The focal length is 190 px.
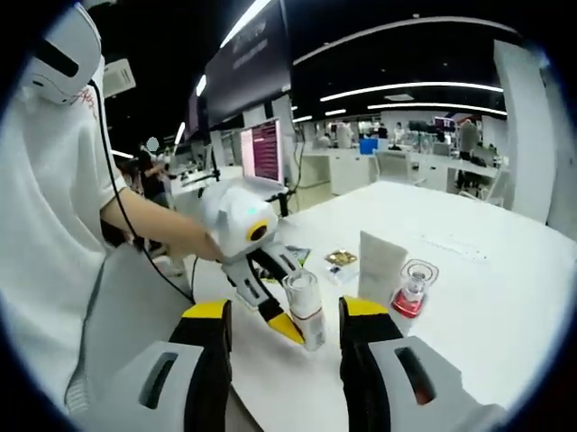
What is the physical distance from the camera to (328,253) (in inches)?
19.49

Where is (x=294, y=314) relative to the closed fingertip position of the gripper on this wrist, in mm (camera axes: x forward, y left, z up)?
(48, 2, -44)

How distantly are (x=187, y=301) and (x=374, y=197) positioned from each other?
87.3 centimetres

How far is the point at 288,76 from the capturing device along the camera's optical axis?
1.251 feet

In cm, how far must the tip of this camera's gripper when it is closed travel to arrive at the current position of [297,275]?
4.9

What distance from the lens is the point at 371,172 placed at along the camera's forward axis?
2.422m

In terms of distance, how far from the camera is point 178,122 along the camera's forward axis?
3.950 m

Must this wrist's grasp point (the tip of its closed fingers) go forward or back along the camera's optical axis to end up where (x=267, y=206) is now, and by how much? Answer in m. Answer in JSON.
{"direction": "forward", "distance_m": 0.071}

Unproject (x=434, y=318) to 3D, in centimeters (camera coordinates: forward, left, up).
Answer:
(22.8, -26.8, -18.3)

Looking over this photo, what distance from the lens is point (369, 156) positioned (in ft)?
7.930

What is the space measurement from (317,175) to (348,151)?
3.194 ft

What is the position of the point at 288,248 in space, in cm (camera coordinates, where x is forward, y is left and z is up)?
(54.3, -1.0, -9.1)

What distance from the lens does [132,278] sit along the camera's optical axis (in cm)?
24.5

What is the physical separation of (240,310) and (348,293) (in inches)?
8.72

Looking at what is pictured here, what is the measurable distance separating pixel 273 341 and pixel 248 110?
0.681 m

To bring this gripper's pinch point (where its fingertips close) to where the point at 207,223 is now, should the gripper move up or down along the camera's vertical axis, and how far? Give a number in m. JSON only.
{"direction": "up", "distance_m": 0.048}

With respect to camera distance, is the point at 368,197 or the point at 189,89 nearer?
the point at 368,197

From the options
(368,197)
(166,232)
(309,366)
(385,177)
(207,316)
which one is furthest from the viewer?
(385,177)

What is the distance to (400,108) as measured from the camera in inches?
171.82

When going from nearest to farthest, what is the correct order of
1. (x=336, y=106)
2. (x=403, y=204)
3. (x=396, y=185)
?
1. (x=403, y=204)
2. (x=396, y=185)
3. (x=336, y=106)

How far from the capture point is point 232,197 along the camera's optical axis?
7.74 inches

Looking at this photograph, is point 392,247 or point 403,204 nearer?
point 392,247

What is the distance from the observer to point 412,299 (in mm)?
149

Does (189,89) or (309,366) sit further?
(189,89)

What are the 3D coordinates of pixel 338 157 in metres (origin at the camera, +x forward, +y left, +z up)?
(2.900, -0.859, 0.973)

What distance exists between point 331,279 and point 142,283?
39.3 centimetres

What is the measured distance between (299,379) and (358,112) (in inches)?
251.60
